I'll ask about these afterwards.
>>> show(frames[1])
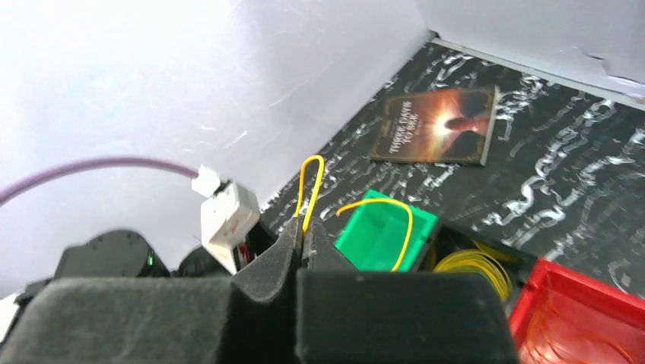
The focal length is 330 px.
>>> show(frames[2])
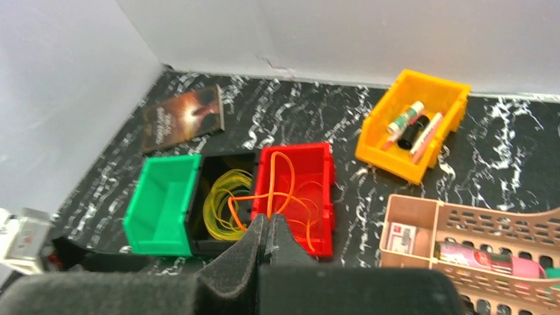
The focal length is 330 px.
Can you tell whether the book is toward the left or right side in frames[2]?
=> left
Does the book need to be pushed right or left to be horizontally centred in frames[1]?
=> left
